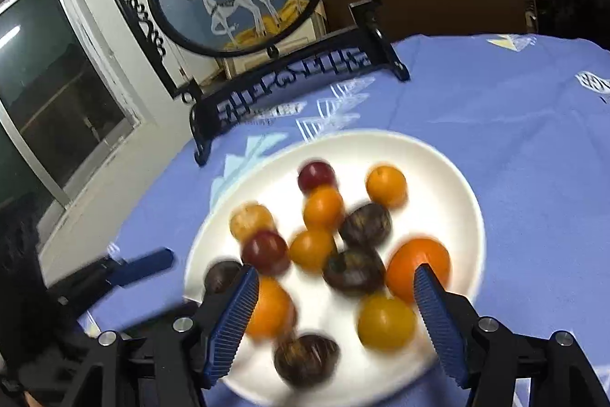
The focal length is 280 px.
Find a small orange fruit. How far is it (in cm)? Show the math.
Location: (385, 180)
Opposite edges: (366, 186), (406, 186)
Span in pixels = 406 - 366 = 40 px
True span ≈ 3.3 cm
Distance from the camera = focal length × true span / span in pixels = 280 × 3.3 / 40 = 23.1 cm
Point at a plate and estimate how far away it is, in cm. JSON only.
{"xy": [441, 207], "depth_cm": 21.1}
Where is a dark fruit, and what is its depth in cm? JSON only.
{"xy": [306, 360], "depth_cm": 15.1}
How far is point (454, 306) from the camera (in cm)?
8.6
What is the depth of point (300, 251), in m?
0.205
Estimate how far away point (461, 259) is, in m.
0.170
